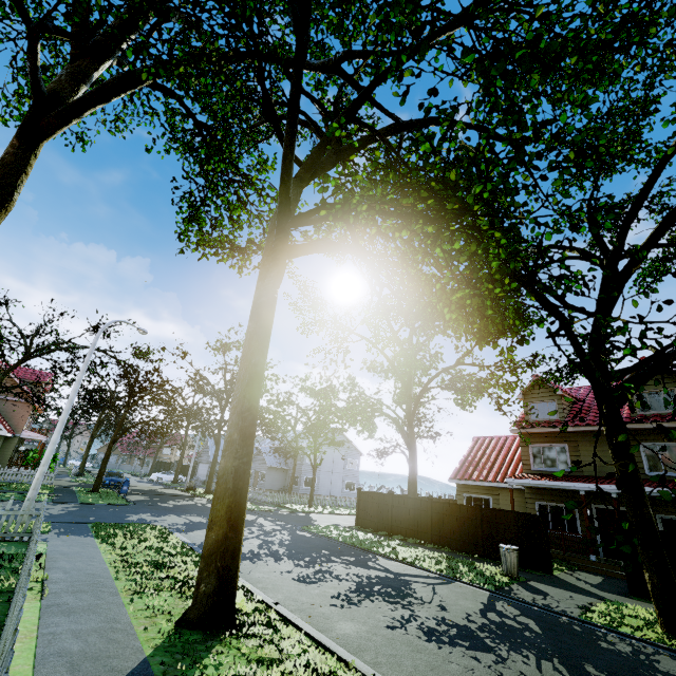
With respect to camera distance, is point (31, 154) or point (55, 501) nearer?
point (31, 154)

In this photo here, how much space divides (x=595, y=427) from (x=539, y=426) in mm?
2460

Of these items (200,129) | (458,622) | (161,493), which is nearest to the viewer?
(458,622)

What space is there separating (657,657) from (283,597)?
7.90 m

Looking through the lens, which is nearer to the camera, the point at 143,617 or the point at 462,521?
the point at 143,617

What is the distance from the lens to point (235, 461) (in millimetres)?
6945

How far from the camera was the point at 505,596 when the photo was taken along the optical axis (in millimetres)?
10070

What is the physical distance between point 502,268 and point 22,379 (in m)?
42.2

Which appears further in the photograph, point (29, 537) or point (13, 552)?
point (29, 537)

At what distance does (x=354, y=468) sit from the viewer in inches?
1957

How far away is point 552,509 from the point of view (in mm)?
17812

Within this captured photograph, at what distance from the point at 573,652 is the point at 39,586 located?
10.7m

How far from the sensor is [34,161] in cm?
1123

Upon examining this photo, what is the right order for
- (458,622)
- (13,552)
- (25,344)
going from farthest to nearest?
1. (25,344)
2. (13,552)
3. (458,622)

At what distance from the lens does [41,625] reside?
207 inches

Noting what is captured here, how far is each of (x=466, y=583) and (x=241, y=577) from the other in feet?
23.7

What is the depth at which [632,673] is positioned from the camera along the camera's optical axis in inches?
240

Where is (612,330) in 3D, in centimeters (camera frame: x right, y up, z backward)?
(419, 12, -517)

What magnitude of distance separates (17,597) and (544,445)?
71.2 ft

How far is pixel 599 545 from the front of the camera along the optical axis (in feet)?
13.6

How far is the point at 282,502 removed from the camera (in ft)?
102

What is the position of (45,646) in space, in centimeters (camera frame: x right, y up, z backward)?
(-406, -430, -470)

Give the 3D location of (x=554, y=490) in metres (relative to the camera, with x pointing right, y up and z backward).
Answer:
(11.51, -8.14, -18.02)
